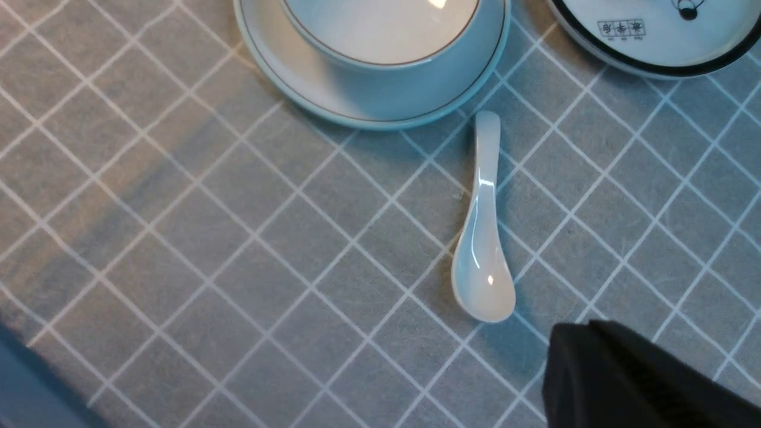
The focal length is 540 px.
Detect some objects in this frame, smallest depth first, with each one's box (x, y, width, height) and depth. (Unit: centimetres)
- white bowl: [279, 0, 210, 69]; 32.2 cm
- white ceramic spoon: [451, 112, 64, 211]; 33.9 cm
- white plate: [233, 0, 277, 130]; 34.9 cm
- white plate with black rim: [547, 0, 214, 78]; 39.6 cm

